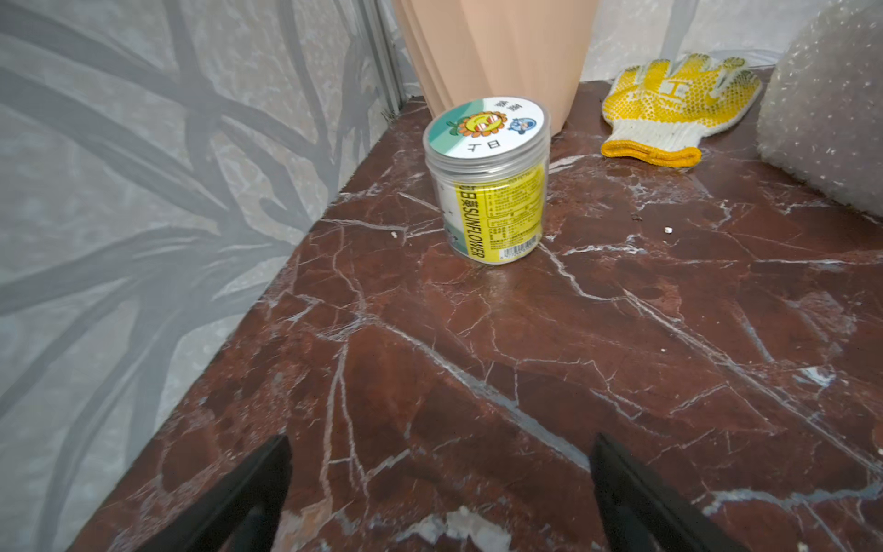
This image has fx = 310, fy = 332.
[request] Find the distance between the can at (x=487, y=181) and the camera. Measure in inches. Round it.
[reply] The depth is 7 in.
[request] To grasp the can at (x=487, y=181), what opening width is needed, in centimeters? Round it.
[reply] 7 cm
